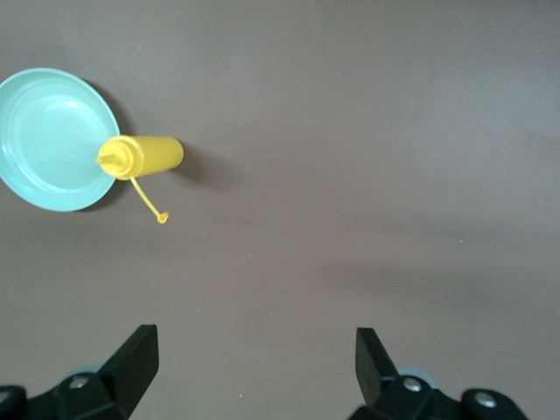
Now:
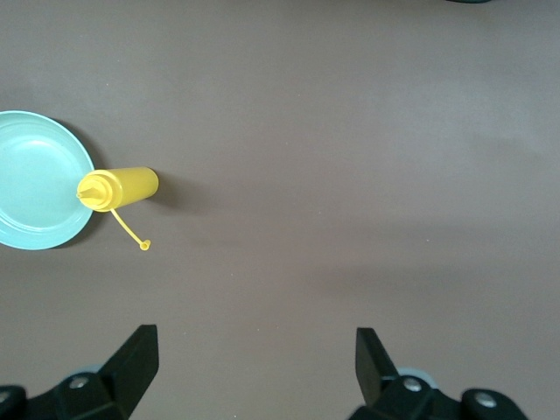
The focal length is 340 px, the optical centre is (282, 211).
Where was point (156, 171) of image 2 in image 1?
[181, 142]
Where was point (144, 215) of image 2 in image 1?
[166, 187]
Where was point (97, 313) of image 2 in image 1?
[114, 279]
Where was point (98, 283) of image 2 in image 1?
[117, 249]
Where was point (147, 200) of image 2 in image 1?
[170, 171]
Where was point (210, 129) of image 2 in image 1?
[240, 102]
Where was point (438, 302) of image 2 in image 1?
[465, 308]
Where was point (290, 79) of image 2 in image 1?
[331, 54]
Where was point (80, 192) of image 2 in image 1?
[100, 156]
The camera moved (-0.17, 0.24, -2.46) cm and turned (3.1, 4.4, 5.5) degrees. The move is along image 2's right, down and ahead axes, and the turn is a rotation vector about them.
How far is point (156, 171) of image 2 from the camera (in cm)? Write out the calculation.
In image 1: (181, 142)
Lens distortion: small
With the camera's turn undone = (181, 142) rotated by (-3.1, -4.4, -5.5) degrees = (147, 171)
Parallax in x = 147 - 156 = -9 px, too small to triangulate
Depth by eye ≈ 50.8 cm
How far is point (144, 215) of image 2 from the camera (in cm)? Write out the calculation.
In image 1: (166, 187)
Lens distortion: small
With the camera's turn undone = (166, 187) rotated by (-3.1, -4.4, -5.5) degrees = (135, 218)
Parallax in x = 135 - 144 = -9 px, too small to triangulate
Depth by eye ≈ 52.0 cm
